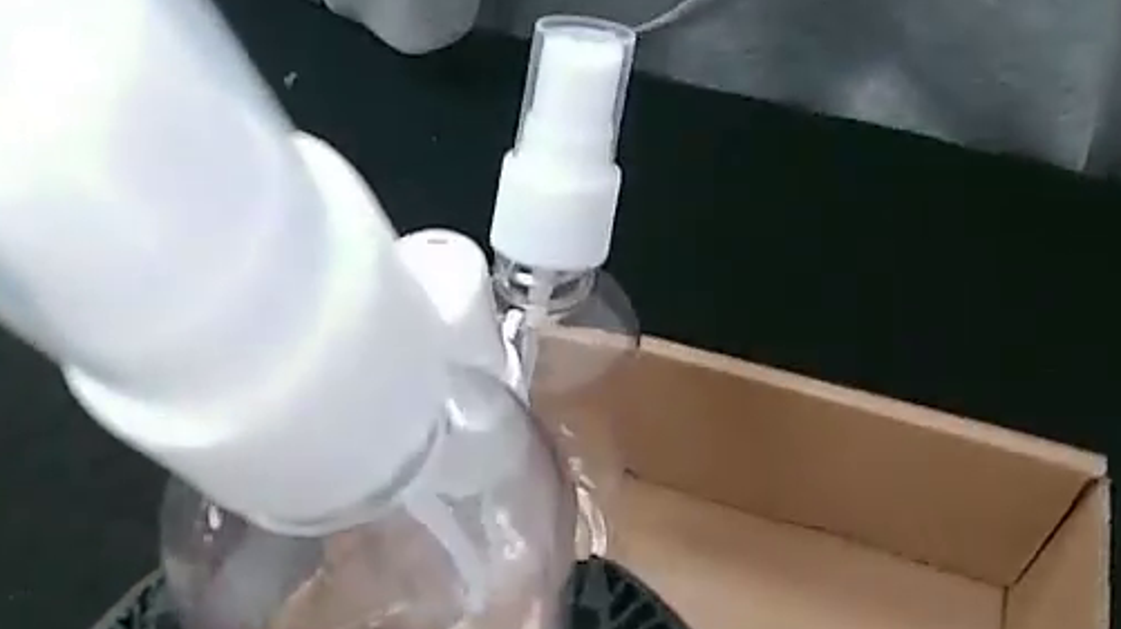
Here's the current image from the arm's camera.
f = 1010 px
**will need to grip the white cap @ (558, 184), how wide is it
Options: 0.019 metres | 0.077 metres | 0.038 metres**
0.019 metres

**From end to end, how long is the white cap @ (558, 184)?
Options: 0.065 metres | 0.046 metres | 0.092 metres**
0.046 metres

